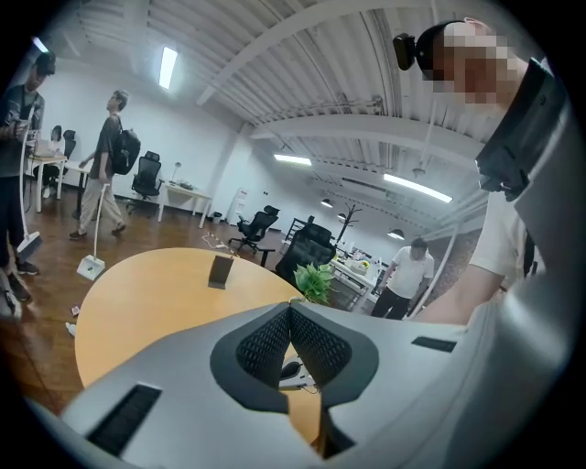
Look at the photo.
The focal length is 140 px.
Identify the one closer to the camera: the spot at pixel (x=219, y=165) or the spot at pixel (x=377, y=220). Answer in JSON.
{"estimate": "spot at pixel (x=219, y=165)"}
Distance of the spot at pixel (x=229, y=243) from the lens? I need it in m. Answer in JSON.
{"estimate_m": 2.87}
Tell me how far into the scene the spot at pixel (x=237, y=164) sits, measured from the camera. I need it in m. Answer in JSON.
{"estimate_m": 3.60}
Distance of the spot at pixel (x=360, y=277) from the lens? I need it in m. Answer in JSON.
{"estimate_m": 1.80}
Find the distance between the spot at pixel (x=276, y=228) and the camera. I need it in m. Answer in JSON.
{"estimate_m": 6.18}
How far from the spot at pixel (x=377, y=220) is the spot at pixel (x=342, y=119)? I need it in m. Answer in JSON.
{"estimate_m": 3.74}
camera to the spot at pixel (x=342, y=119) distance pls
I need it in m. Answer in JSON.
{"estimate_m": 1.80}
